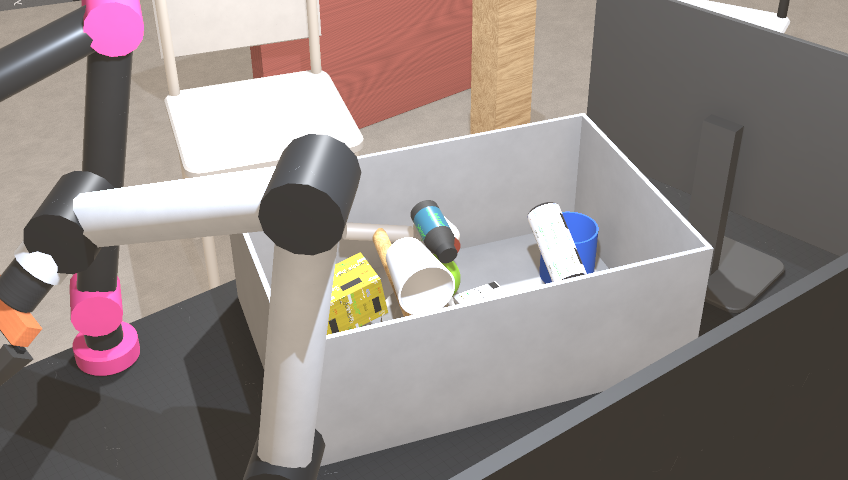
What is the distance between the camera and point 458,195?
1.865 metres

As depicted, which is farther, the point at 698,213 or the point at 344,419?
the point at 698,213

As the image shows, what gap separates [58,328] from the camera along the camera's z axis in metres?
2.922

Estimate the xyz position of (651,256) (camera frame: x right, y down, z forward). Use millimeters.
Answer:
(345, 25, 1728)

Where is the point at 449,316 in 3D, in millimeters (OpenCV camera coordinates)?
(33, 98, 1465)

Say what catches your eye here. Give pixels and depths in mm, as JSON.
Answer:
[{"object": "can", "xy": [555, 242], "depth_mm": 1731}, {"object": "cup", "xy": [423, 283], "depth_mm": 1660}]

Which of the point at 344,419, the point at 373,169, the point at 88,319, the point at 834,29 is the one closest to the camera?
the point at 344,419

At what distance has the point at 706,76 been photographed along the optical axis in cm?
171.8

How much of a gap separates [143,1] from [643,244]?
330.9cm

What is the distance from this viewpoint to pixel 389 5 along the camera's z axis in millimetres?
3550

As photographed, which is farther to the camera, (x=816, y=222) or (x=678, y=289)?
(x=816, y=222)

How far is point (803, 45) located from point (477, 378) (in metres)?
0.649

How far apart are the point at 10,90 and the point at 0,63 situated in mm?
34

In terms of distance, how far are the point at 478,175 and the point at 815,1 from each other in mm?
3135

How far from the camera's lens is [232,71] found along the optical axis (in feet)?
13.326

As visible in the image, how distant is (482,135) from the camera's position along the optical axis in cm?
181.4

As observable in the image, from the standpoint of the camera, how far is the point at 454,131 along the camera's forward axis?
12.168 feet

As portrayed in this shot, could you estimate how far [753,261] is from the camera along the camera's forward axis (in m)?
1.885
